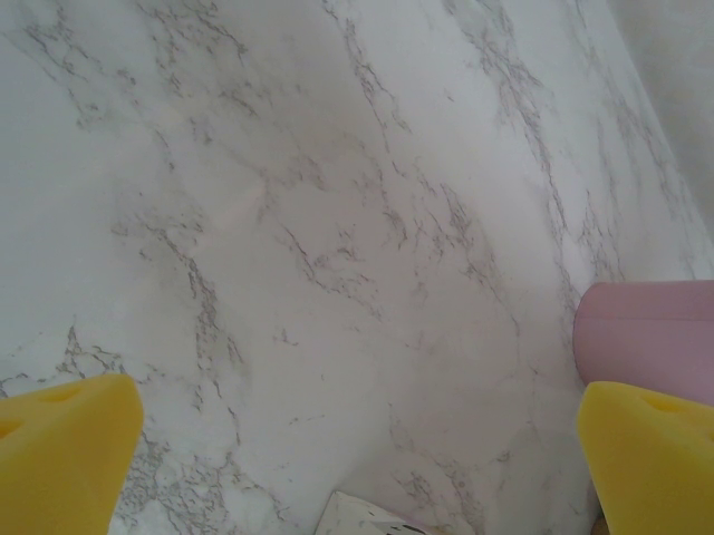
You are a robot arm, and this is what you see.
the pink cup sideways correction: 0.216 meters to the right
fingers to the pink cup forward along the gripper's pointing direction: 0.199 meters
